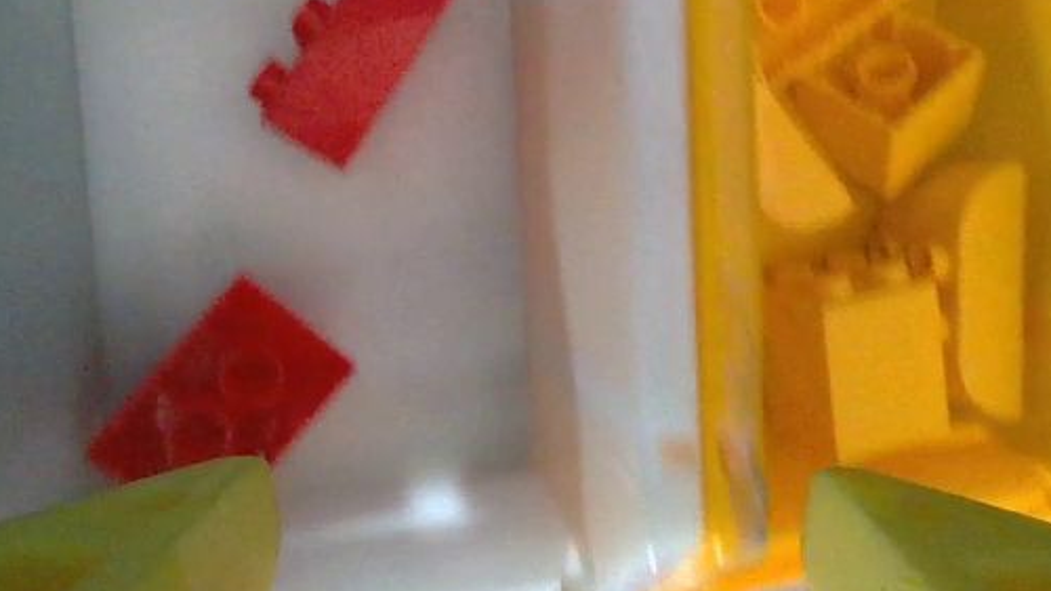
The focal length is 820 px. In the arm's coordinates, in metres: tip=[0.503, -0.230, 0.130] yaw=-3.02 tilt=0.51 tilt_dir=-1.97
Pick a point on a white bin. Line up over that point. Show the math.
White bin: at (566, 230)
Going straight down, the gripper lands at: (421, 335)
Gap right in the picture ≈ 0.024 m
Gap up in the picture ≈ 0.027 m
Picture right, in the arm's axes = (cos(yaw), sin(yaw)) = (cos(-3.02), sin(-3.02)) = (-0.993, -0.121)
Picture up, in the arm's axes = (-sin(yaw), cos(yaw)) = (0.121, -0.993)
Move = gap right × picture right + gap up × picture up = 0.024 × (-0.993, -0.121) + 0.027 × (0.121, -0.993) = (-0.021, -0.030) m
New position = tip + move = (0.503, -0.230) + (-0.021, -0.030) = (0.482, -0.260) m
Distance to move = √((-0.021)² + (-0.030)²) = 0.037 m
Lined up before moving (within 0.02 m)? 0.037 ≥ 0.02, so no
